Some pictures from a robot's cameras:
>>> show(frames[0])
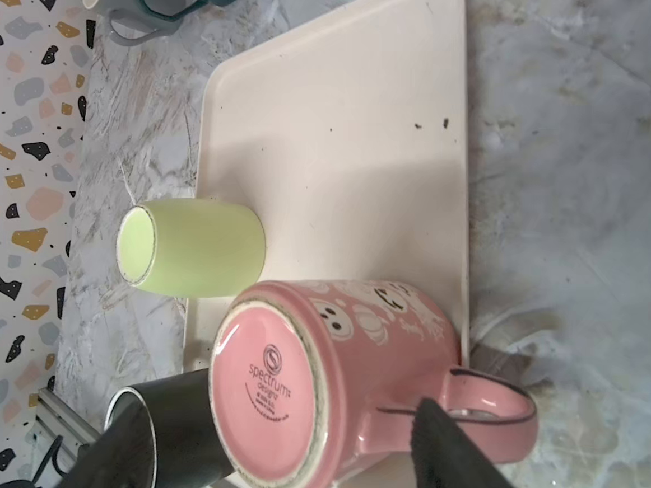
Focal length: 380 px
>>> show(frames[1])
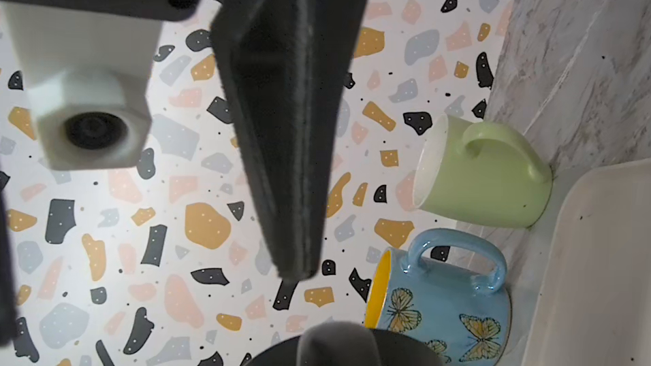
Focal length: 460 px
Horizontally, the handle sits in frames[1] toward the right.
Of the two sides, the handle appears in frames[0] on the right.
